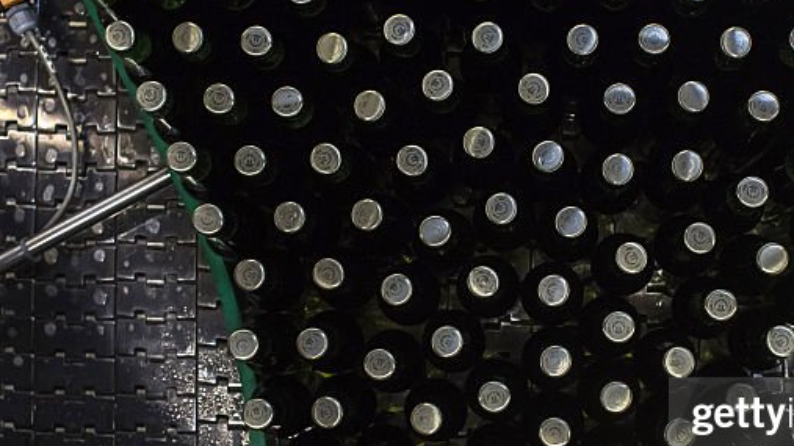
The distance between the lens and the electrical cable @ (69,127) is 158 cm.
